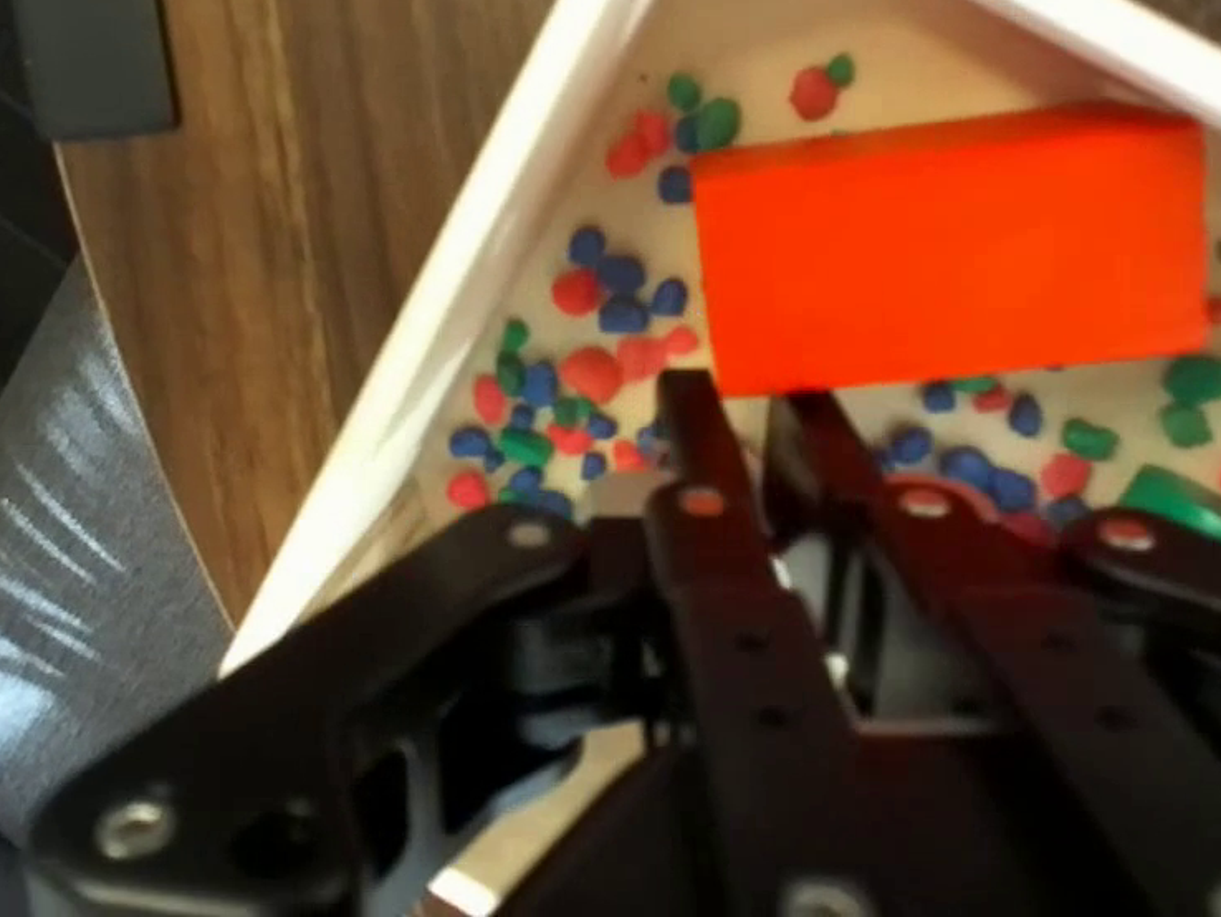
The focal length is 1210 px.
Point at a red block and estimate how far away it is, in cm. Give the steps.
Pixel: (950, 254)
Edges: (702, 273), (1204, 222)
Size in pixels = sqrt((1204 - 702)^2 + (273 - 222)^2) = 505 px
True size: about 5.9 cm
Distance = focal length * true size / size in pixels = 1210 * 5.9 / 505 = 14.1 cm
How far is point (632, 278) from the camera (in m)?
0.194
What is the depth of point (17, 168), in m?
1.388
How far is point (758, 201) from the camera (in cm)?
15.1
